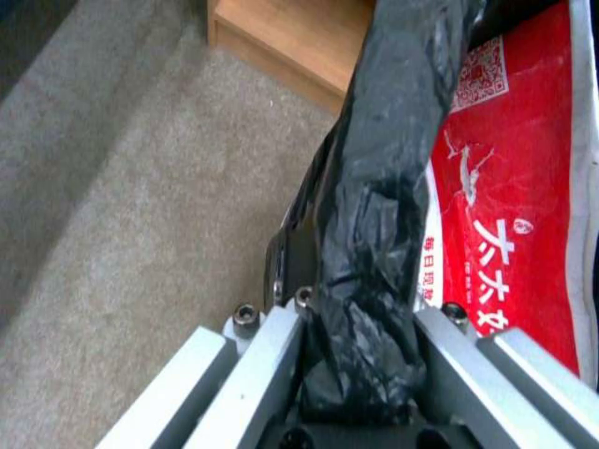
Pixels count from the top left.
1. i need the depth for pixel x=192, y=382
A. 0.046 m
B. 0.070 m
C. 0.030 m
B.
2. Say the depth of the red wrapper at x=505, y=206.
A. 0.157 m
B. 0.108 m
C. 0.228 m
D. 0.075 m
A.
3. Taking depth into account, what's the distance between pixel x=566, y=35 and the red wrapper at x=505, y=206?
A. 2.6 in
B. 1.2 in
A.
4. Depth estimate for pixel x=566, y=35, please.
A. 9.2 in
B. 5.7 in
B.
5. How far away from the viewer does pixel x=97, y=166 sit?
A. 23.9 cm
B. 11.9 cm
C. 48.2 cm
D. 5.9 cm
C.
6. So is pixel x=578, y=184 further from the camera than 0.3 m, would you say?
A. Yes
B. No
B.
